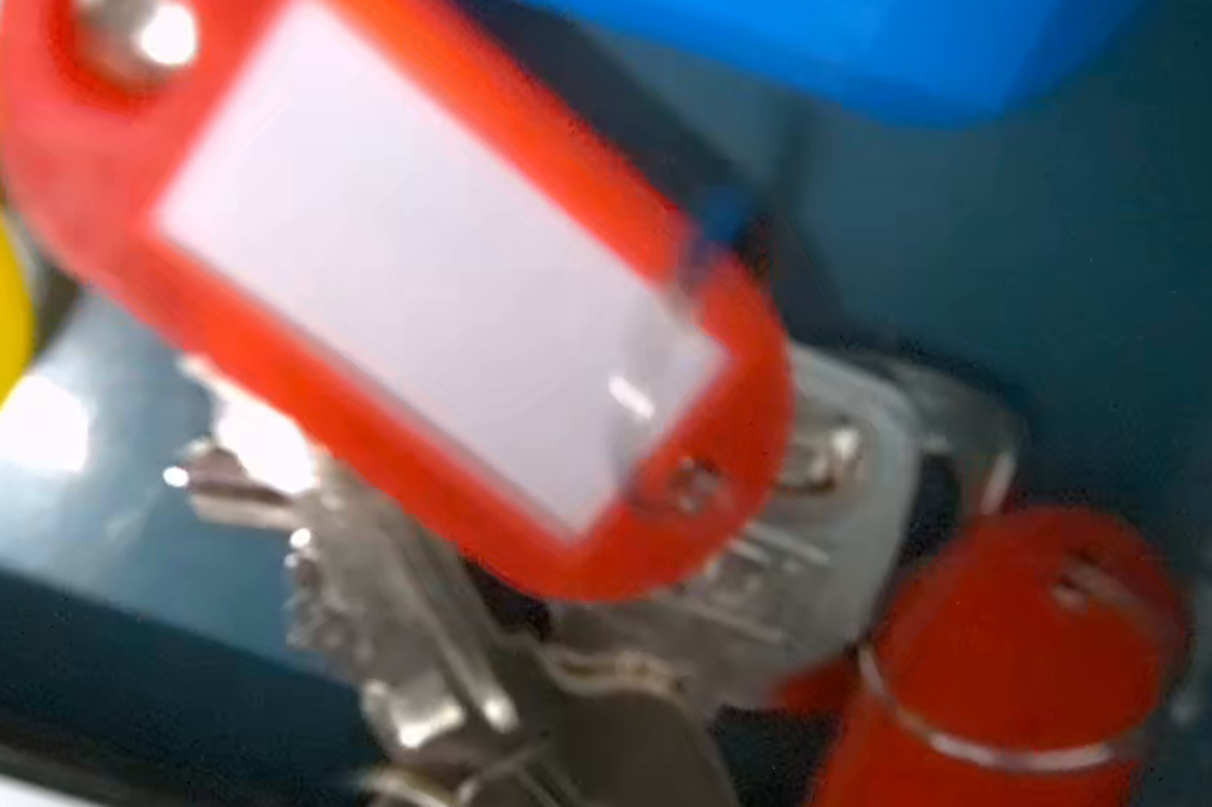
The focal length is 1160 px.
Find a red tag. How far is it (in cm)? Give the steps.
Position in the image: (347, 204)
Edges: (252, 393), (518, 66)
Span in the image = sqrt((518 - 252)^2 + (393 - 66)^2) = 422 px
Real span: about 2.0 cm
Distance from the camera = focal length * real span / span in the image = 1160 * 2.0 / 422 = 5.5 cm
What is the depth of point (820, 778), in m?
0.075
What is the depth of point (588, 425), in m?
0.062
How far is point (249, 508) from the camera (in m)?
0.071
